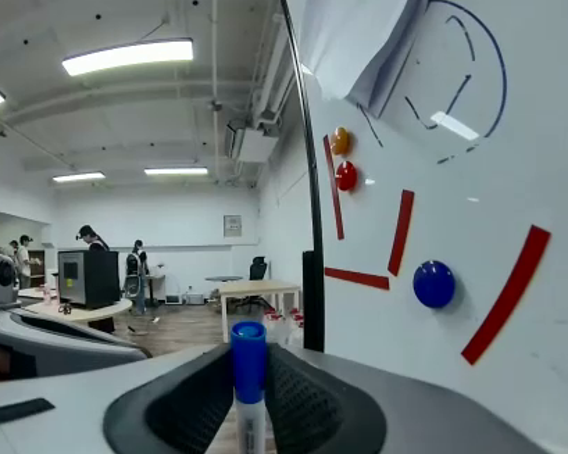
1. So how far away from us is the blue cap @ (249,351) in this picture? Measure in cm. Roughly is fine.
Roughly 9 centimeters.
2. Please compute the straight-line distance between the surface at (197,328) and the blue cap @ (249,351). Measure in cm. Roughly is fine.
My estimate is 355 centimeters.
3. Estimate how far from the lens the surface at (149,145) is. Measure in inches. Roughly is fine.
Somewhere near 133 inches.
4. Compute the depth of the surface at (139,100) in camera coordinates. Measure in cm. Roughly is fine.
229 centimeters, roughly.
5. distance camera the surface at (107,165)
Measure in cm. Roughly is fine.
Estimated at 333 centimeters.
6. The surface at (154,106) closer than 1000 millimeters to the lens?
no
